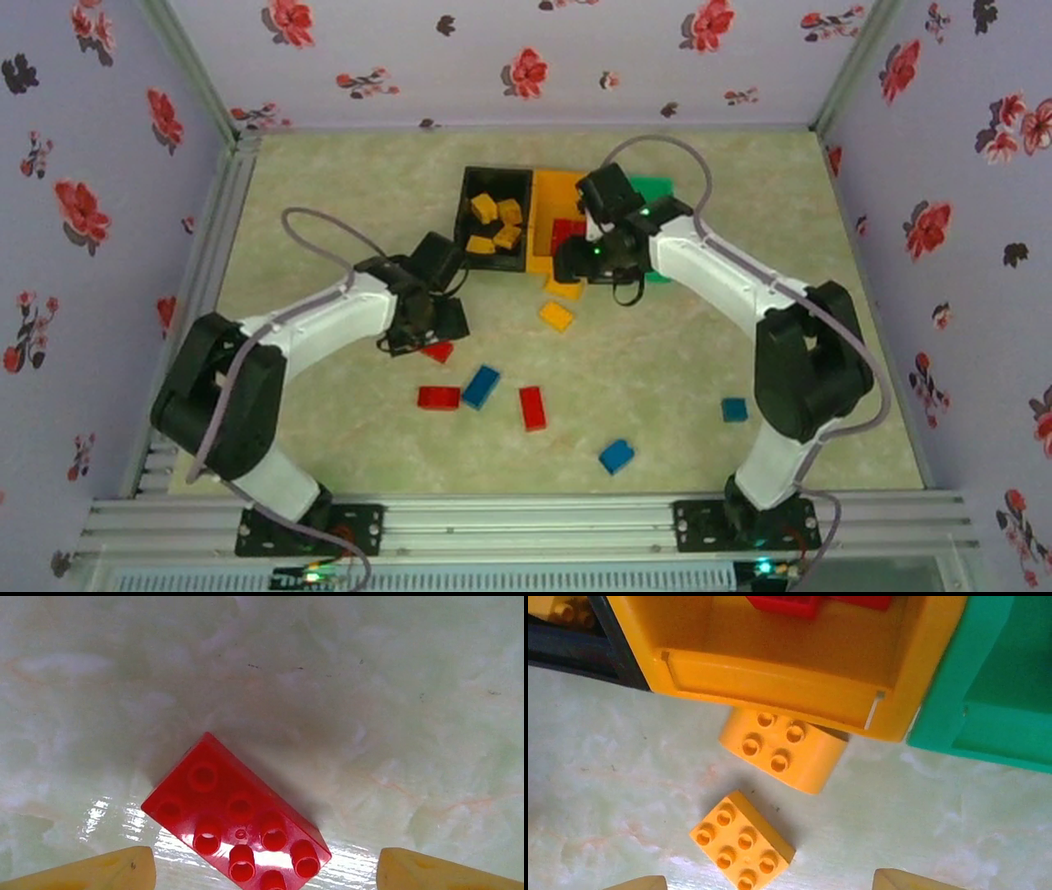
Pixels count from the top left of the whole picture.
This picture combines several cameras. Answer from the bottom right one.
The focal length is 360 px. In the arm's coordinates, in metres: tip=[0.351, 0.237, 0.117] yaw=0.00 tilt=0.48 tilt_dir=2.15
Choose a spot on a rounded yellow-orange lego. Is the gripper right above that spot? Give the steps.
Rounded yellow-orange lego: at (783, 750)
Spot straight below the gripper: (821, 810)
Gap right in the image: about -0.015 m
Gap up in the image: about 0.034 m
Image right, in the arm's axes = (cos(yaw), sin(yaw)) = (cos(0.00), sin(0.00)) = (1.000, 0.000)
Image up, in the arm's axes = (-sin(yaw), cos(yaw)) = (0.000, 1.000)
Move = gap right * image right + gap up * image up = -0.015 * (1.000, 0.000) + 0.034 * (0.000, 1.000) = (-0.015, 0.034) m
Goal = tip + move = (0.351, 0.237) + (-0.015, 0.034) = (0.336, 0.271) m
Distance to move = sqrt((-0.015)^2 + 0.034^2) = 0.037 m
Lined up (within 0.02 m)? 0.037 >= 0.02, so no
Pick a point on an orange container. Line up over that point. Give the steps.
Orange container: at (769, 678)
Spot straight below the gripper: (821, 810)
Gap right in the image: about -0.014 m
Gap up in the image: about 0.065 m
Image right, in the arm's axes = (cos(yaw), sin(yaw)) = (cos(0.00), sin(0.00)) = (1.000, 0.000)
Image up, in the arm's axes = (-sin(yaw), cos(yaw)) = (0.000, 1.000)
Move = gap right * image right + gap up * image up = -0.014 * (1.000, 0.000) + 0.065 * (0.000, 1.000) = (-0.014, 0.065) m
Goal = tip + move = (0.351, 0.237) + (-0.014, 0.065) = (0.337, 0.302) m
Distance to move = sqrt((-0.014)^2 + 0.065^2) = 0.066 m
Lined up to begin with (within 0.02 m)? 0.066 >= 0.02, so no
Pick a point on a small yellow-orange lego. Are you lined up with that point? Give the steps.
Small yellow-orange lego: at (740, 844)
Spot straight below the gripper: (821, 810)
Gap right in the image: about -0.039 m
Gap up in the image: about -0.014 m
Image right, in the arm's axes = (cos(yaw), sin(yaw)) = (cos(0.00), sin(0.00)) = (1.000, 0.000)
Image up, in the arm's axes = (-sin(yaw), cos(yaw)) = (0.000, 1.000)
Move = gap right * image right + gap up * image up = -0.039 * (1.000, 0.000) + (-0.014) * (0.000, 1.000) = (-0.039, -0.014) m
Goal = tip + move = (0.351, 0.237) + (-0.039, -0.014) = (0.312, 0.223) m
Distance to move = sqrt((-0.039)^2 + (-0.014)^2) = 0.041 m
Lined up (within 0.02 m)? 0.041 >= 0.02, so no
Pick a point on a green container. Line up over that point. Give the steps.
Green container: at (997, 669)
Spot straight below the gripper: (821, 810)
Gap right in the image: about 0.082 m
Gap up in the image: about 0.069 m
Image right, in the arm's axes = (cos(yaw), sin(yaw)) = (cos(0.00), sin(0.00)) = (1.000, 0.000)
Image up, in the arm's axes = (-sin(yaw), cos(yaw)) = (0.000, 1.000)
Move = gap right * image right + gap up * image up = 0.082 * (1.000, 0.000) + 0.069 * (0.000, 1.000) = (0.082, 0.069) m
Goal = tip + move = (0.351, 0.237) + (0.082, 0.069) = (0.433, 0.306) m
Distance to move = sqrt(0.082^2 + 0.069^2) = 0.107 m
Lined up to begin with (within 0.02 m)? 0.107 >= 0.02, so no
